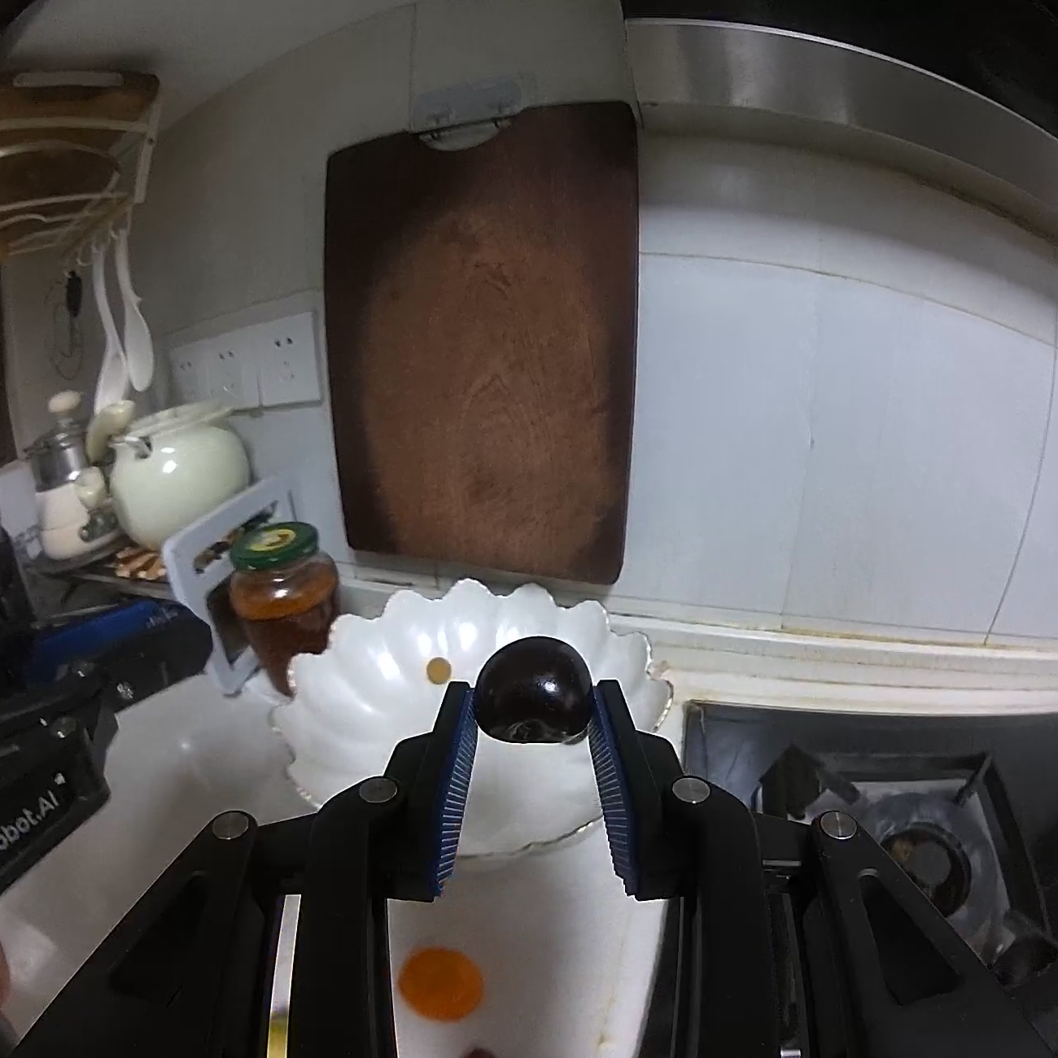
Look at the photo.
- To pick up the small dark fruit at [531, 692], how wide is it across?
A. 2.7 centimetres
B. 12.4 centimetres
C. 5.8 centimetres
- A. 2.7 centimetres
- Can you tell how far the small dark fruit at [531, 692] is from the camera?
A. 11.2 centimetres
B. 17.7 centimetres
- A. 11.2 centimetres
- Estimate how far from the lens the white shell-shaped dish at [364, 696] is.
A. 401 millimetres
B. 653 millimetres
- A. 401 millimetres
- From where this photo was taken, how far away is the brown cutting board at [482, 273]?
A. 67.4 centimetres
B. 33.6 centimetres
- B. 33.6 centimetres
